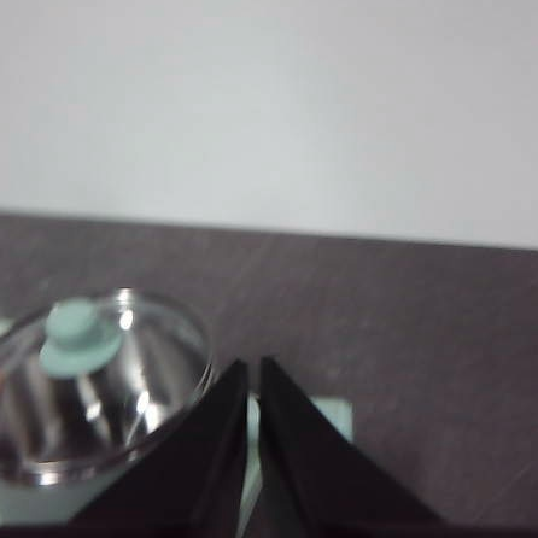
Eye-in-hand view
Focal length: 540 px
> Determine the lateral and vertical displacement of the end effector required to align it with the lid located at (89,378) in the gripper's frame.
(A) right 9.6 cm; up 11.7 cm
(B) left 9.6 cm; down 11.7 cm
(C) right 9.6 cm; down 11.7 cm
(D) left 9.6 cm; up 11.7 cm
B
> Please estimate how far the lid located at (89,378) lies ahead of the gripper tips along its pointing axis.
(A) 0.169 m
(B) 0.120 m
A
